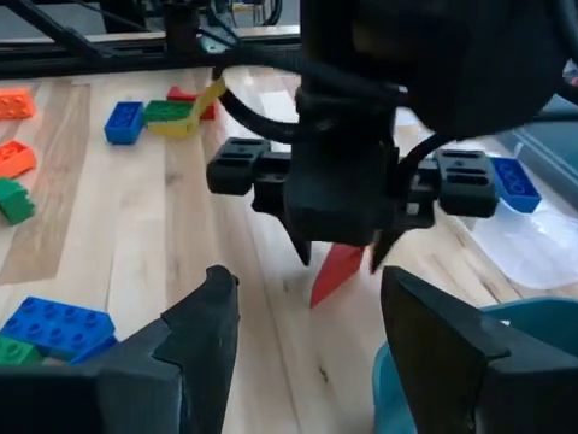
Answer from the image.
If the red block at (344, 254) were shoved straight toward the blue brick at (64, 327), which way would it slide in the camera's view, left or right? Left.
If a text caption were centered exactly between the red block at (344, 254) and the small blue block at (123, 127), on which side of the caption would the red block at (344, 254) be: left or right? Right.
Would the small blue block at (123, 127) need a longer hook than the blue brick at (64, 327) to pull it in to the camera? Yes.
